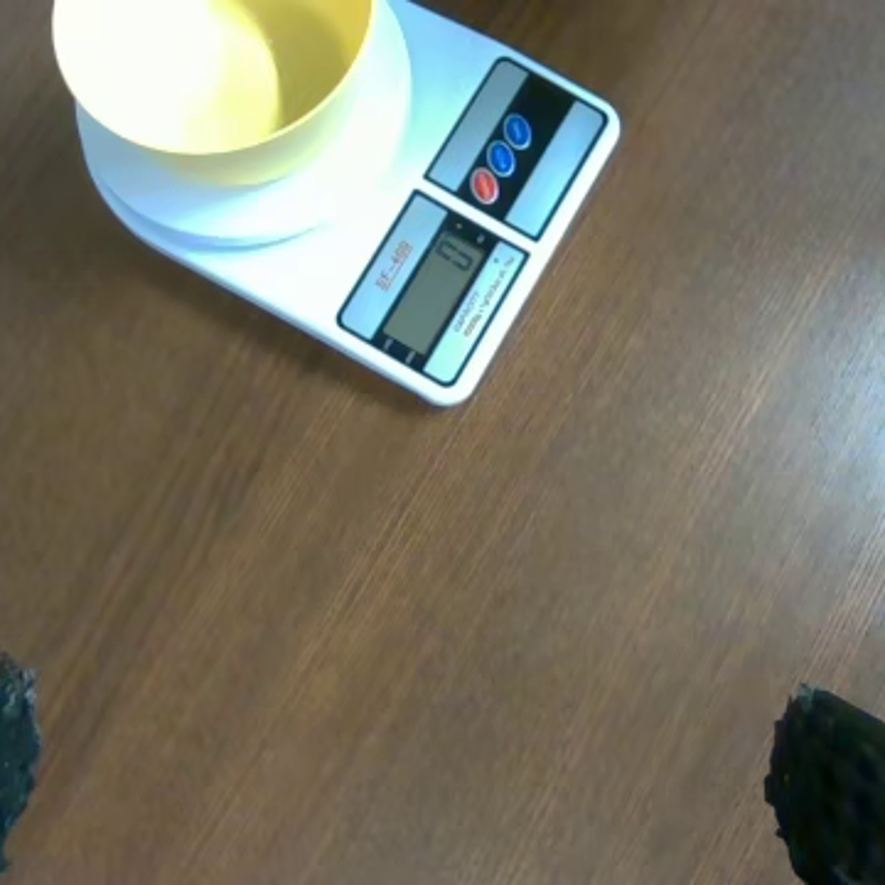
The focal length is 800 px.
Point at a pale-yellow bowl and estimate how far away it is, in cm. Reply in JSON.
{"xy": [210, 77], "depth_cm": 33.0}
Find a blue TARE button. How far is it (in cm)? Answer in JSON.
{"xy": [517, 126], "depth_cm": 34.1}
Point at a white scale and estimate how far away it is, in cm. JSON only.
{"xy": [392, 247], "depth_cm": 33.1}
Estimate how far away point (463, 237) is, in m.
0.33
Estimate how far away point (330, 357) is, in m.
0.35
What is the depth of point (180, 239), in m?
0.33
